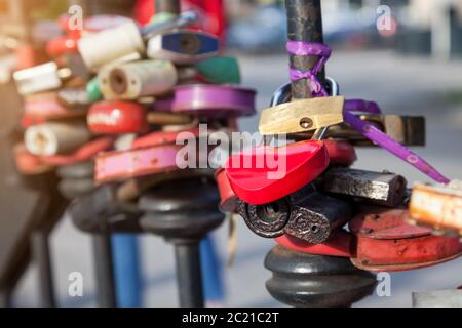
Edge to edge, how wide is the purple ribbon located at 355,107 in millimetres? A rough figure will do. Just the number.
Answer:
18
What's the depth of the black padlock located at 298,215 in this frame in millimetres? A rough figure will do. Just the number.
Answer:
709
